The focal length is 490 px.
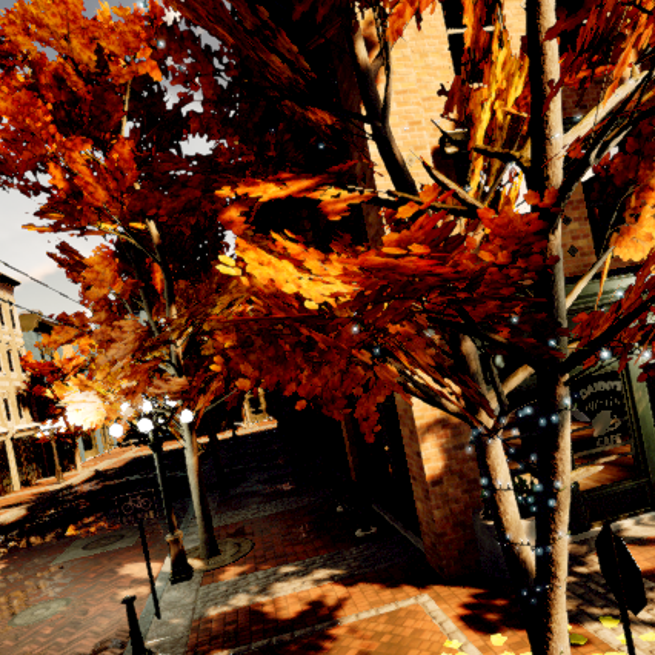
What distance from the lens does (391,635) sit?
5.62 metres

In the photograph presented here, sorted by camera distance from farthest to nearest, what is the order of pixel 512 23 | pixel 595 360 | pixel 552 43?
pixel 512 23, pixel 552 43, pixel 595 360

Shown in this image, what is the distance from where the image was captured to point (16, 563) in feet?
41.3

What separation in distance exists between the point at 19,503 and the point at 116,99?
21745mm

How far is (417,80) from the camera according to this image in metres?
7.85

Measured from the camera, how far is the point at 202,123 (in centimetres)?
591

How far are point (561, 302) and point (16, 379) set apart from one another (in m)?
35.2

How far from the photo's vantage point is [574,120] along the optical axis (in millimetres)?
7980

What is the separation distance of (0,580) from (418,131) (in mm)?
13413

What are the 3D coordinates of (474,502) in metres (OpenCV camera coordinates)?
(2.16, 2.58, 7.00)

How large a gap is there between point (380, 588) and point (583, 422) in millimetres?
11866

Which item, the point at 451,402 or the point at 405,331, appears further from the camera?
the point at 451,402

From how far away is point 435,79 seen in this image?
7908 millimetres

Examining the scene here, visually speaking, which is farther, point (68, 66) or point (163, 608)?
point (68, 66)

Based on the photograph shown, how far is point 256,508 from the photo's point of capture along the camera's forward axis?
1304 centimetres

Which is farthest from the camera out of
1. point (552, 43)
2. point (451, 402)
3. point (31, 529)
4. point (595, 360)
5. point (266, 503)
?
point (31, 529)

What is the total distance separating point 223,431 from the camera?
138ft

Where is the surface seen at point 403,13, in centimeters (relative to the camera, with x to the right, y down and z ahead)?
(51, -208, 352)

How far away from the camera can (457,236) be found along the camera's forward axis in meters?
1.95

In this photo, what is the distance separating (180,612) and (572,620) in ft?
18.4

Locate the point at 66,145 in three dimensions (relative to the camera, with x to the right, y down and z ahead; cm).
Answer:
(-388, -267, 764)

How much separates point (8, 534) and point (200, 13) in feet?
60.4

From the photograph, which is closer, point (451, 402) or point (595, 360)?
point (595, 360)
